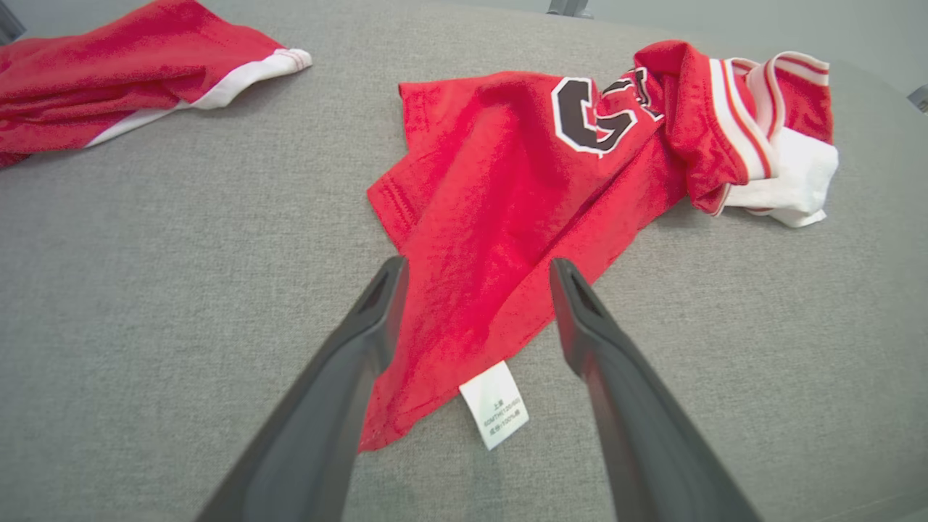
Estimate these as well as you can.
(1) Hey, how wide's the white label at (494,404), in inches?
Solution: Looks like 1.0 in.
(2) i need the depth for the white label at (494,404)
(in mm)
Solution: About 169 mm.
